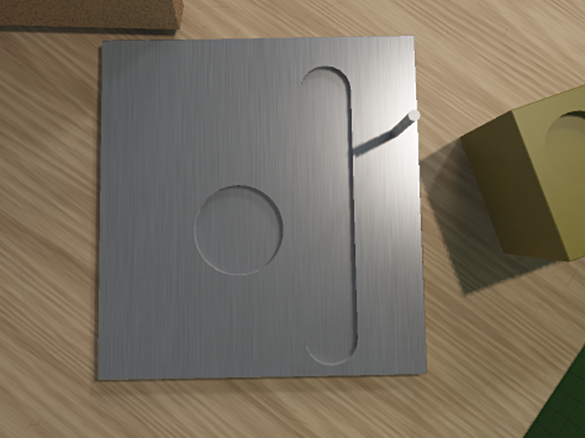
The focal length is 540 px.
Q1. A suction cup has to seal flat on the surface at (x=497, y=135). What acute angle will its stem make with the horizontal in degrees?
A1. 0°

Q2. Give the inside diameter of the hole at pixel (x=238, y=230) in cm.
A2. 5 centimeters

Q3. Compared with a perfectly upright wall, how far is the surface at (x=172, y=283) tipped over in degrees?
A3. 90°

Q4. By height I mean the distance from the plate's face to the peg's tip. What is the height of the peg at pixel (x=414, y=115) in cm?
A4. 5 centimeters

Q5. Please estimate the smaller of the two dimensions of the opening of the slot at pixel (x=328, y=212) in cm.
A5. 3 centimeters

